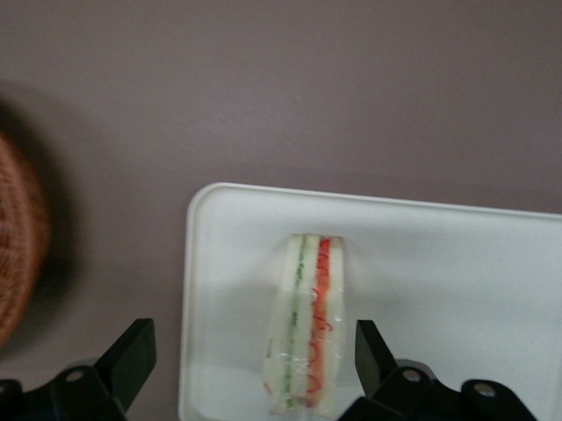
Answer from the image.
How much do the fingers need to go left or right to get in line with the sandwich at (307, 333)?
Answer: Should be 3.1 centimetres right.
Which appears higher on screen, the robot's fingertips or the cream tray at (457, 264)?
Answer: In the picture, the cream tray at (457, 264) appears higher than the robot's fingertips.
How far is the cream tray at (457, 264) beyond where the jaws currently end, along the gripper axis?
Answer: Close to 14.9 centimetres.
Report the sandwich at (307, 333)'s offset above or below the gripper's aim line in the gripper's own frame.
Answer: Just 5.2 centimetres down.
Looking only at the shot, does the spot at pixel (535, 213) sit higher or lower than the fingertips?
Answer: In the shot, the spot at pixel (535, 213) appears higher than the fingertips.
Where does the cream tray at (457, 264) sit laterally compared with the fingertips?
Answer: Roughly 17.4 centimetres right for the cream tray at (457, 264).
